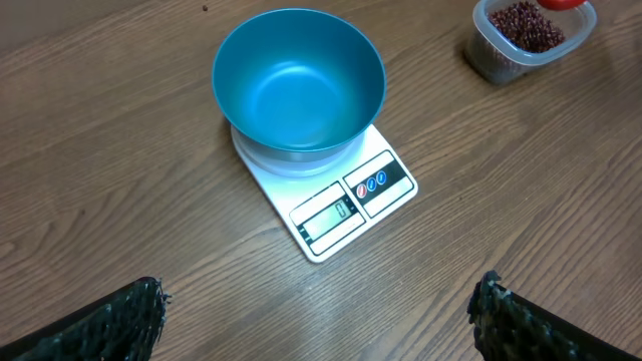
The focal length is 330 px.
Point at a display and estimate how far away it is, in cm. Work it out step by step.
Pixel: (335, 214)
Opposite edges: (308, 232), (346, 206)
Span in pixels = √((346 − 308)² + (232 − 206)²) = 46 px
Actual span ≈ 5.0 cm
Depth = focal length × actual span ÷ span in pixels = 330 × 5.0 ÷ 46 = 35.9 cm
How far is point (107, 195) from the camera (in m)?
0.354
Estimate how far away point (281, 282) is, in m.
0.339
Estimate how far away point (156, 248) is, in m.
0.339
